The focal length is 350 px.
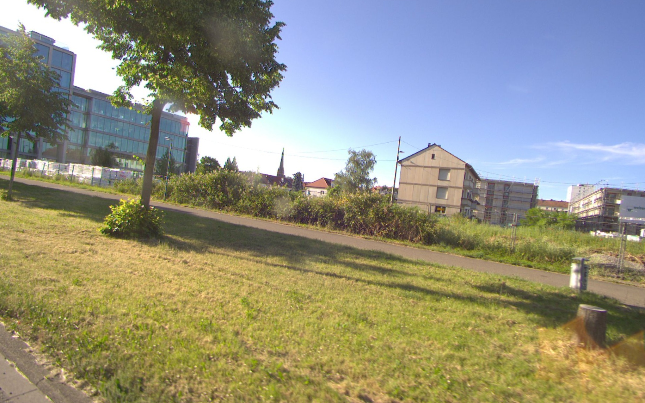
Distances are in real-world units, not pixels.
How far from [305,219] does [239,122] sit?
10.8 meters

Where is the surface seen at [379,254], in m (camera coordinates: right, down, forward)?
(1.79, 1.63, 10.91)

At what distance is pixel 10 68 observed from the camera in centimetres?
1411

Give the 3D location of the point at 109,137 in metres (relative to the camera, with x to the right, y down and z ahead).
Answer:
(-47.85, -13.74, 78.88)

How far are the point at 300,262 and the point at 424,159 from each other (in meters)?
50.4

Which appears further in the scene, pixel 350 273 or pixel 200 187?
pixel 200 187

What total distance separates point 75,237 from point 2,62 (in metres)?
11.1

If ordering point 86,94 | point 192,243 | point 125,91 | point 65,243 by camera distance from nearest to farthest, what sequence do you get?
point 65,243 < point 192,243 < point 125,91 < point 86,94

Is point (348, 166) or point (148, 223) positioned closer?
point (148, 223)

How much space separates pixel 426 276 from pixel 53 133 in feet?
56.0

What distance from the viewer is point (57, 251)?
650 cm

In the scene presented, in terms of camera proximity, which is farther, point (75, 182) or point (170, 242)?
point (75, 182)

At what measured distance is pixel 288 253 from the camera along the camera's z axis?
9834mm

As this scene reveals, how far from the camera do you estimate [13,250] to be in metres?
5.98

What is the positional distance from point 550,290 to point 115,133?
89.9m

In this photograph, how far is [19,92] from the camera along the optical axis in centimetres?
1385

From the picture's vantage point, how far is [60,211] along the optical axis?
43.8 feet

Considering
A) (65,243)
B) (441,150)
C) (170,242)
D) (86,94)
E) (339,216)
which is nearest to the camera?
(65,243)

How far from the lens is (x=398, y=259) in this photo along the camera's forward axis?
420 inches

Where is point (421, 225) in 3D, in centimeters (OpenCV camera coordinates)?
(460, 110, 1618)

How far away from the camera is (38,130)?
49.4 ft

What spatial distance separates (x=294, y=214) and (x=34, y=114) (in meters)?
11.9

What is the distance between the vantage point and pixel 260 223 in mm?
17889
